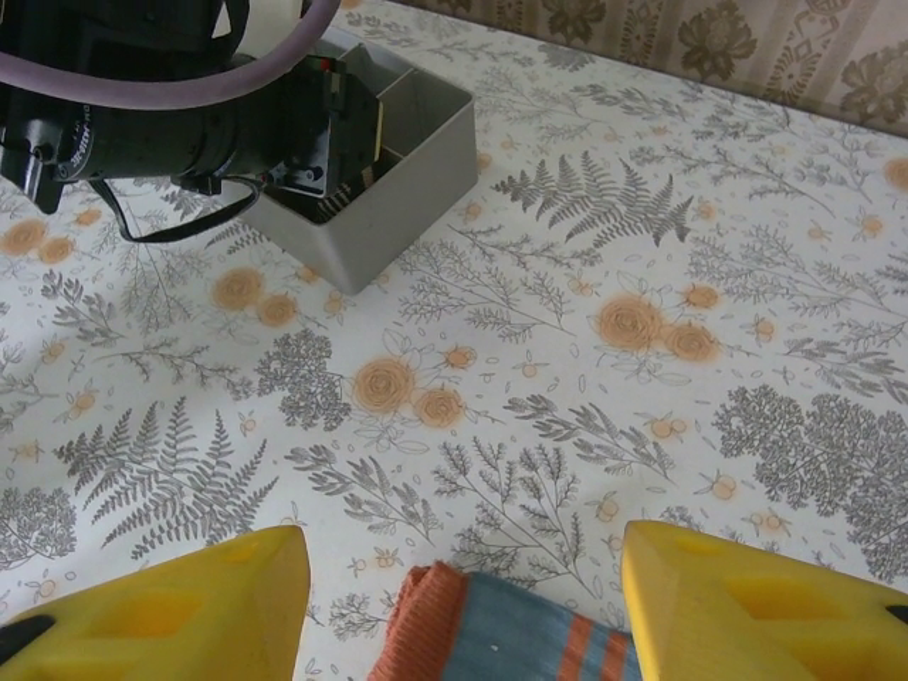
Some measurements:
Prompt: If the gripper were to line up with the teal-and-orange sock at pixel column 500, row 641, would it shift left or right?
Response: right

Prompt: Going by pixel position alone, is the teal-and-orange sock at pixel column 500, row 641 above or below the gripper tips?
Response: below

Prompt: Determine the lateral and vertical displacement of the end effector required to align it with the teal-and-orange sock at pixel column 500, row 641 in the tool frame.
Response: right by 2.1 cm and down by 18.8 cm

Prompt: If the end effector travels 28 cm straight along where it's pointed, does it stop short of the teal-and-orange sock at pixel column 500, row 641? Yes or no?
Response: no

